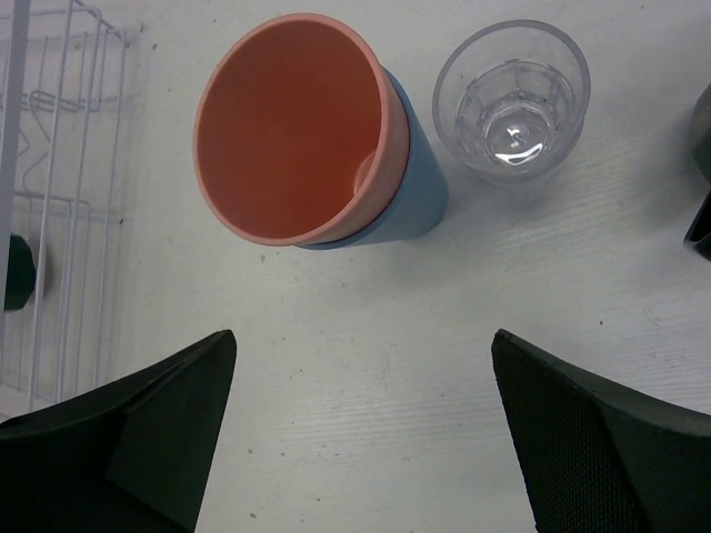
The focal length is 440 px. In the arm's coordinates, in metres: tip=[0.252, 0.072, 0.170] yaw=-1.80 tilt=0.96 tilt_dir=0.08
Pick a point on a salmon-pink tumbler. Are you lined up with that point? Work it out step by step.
Salmon-pink tumbler: pixel (294, 133)
Where the gripper would land if lowered straight down: (458, 303)
Gap right in the picture ≈ -0.059 m
Gap up in the picture ≈ 0.091 m
Picture right, in the arm's axes = (cos(yaw), sin(yaw)) = (cos(-1.80), sin(-1.80)) = (-0.227, -0.974)
Picture up, in the arm's axes = (-sin(yaw), cos(yaw)) = (0.974, -0.227)
Move = gap right × picture right + gap up × picture up = -0.059 × (-0.227, -0.974) + 0.091 × (0.974, -0.227) = (0.102, 0.037) m
Target = tip + move = (0.252, 0.072) + (0.102, 0.037) = (0.354, 0.109) m
Length of the move = √(0.102² + 0.037²) = 0.109 m
Lined up (within 0.02 m)? 0.109 ≥ 0.02, so no
